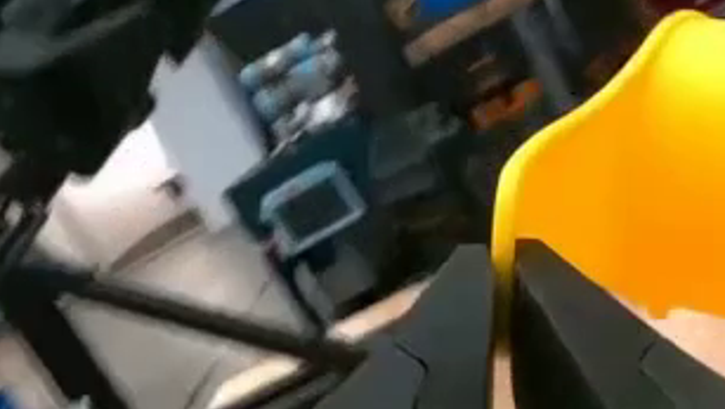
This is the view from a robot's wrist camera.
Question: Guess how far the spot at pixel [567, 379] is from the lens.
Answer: 7.1 cm

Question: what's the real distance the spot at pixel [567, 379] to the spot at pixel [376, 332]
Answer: 61.8 cm

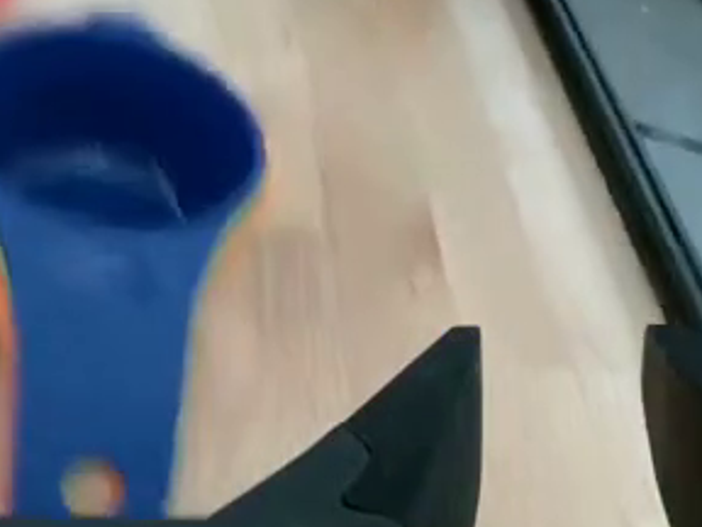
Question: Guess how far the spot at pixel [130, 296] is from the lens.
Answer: 18.2 cm

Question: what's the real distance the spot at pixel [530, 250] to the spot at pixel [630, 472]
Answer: 10.4 cm

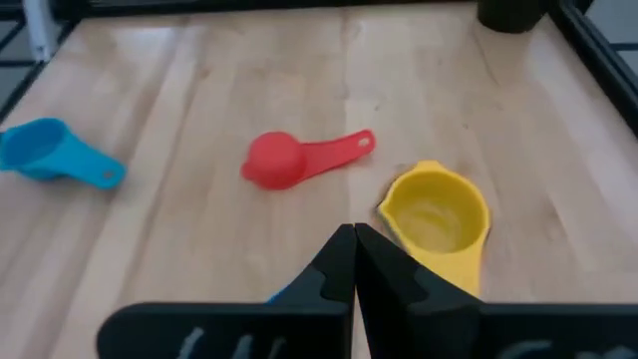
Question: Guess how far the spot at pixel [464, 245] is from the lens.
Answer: 22.9 cm

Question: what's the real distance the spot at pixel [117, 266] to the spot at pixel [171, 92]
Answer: 22.6 cm

